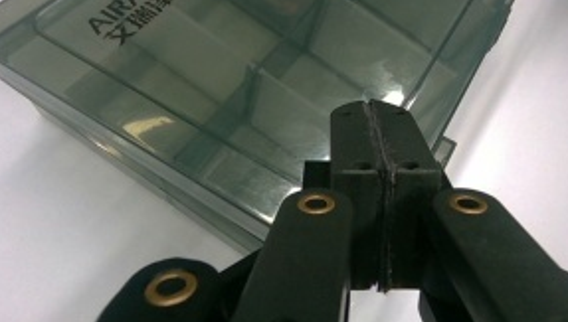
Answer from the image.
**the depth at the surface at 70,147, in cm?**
17.5 cm or so.

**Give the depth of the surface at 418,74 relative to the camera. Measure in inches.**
About 6.8 in from the camera.

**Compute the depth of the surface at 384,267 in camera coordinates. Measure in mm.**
86 mm from the camera.

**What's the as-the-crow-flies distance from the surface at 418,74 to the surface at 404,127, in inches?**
Just about 3.2 in.

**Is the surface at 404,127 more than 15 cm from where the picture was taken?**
No

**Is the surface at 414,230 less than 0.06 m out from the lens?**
No

